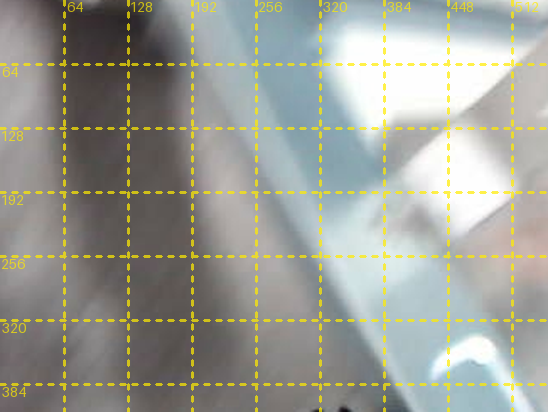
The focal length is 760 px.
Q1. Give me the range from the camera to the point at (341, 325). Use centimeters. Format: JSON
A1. {"answer_cm": 14.5}

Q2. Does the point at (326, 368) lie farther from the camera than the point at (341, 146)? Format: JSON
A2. {"answer": true}

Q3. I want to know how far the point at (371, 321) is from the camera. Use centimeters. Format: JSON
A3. {"answer_cm": 14.6}

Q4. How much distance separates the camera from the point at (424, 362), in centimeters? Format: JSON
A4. {"answer_cm": 15.0}

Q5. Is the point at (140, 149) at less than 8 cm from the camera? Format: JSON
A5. {"answer": false}

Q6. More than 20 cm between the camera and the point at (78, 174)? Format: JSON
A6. {"answer": false}

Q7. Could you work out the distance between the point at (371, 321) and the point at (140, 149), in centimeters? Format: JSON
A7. {"answer_cm": 6.4}

